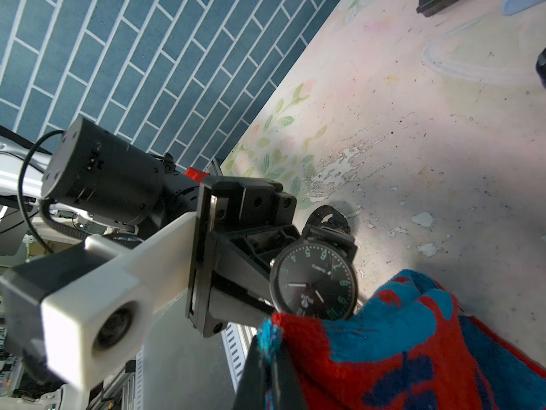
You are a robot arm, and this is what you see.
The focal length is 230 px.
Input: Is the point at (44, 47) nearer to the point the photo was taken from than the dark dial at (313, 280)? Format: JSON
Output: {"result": false}
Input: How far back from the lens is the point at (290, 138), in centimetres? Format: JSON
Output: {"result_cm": 50.9}
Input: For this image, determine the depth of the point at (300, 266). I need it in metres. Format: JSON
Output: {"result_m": 0.109}
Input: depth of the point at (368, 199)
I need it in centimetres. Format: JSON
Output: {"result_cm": 34.5}
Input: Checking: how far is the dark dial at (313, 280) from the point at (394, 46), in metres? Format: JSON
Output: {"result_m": 0.455}
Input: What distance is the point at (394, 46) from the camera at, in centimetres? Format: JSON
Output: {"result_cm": 40.9}
